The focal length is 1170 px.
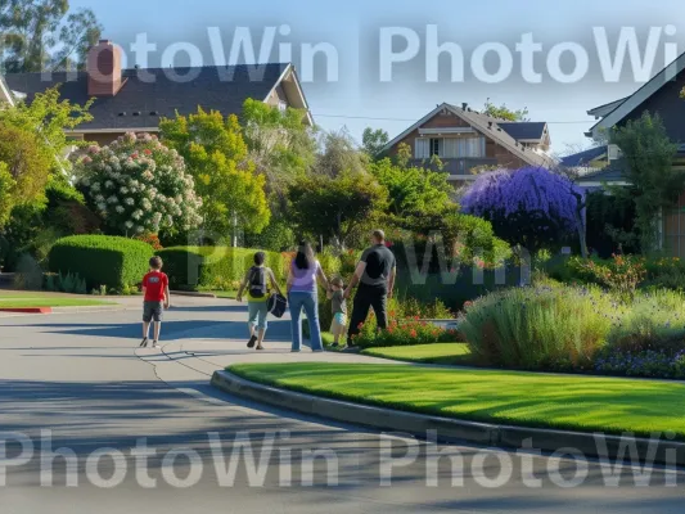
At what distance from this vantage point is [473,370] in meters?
15.5

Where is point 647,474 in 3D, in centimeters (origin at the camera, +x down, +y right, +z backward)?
(171, 239, -915)

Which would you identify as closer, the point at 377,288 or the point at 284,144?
the point at 377,288

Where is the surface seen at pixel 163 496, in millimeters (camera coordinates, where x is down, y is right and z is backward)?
(1646, -1227, -8057)

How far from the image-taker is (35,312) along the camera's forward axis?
29.9 meters

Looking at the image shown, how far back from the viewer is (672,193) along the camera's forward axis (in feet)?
92.8

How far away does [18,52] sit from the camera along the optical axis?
75.4 meters

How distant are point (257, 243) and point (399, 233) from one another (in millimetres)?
21821

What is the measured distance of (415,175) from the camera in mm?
46277

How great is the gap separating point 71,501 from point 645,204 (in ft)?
74.9

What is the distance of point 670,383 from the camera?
45.7ft

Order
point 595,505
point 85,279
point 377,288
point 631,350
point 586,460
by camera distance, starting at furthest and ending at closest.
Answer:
point 85,279, point 377,288, point 631,350, point 586,460, point 595,505

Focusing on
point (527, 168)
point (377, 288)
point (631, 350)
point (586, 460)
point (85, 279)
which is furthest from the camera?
point (85, 279)

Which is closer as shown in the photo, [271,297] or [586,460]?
[586,460]

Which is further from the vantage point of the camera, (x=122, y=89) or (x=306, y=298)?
(x=122, y=89)

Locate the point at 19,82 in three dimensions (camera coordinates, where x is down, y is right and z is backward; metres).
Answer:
(-9.88, -18.30, -66.70)

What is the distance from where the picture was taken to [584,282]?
23.5m

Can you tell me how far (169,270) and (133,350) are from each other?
2222 centimetres

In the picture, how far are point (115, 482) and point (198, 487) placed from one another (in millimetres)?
633

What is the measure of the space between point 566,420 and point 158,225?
33.8 metres

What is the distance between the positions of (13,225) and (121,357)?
83.5 ft

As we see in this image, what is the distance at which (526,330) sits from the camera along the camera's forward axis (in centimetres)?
1656

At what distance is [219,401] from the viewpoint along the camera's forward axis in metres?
13.3
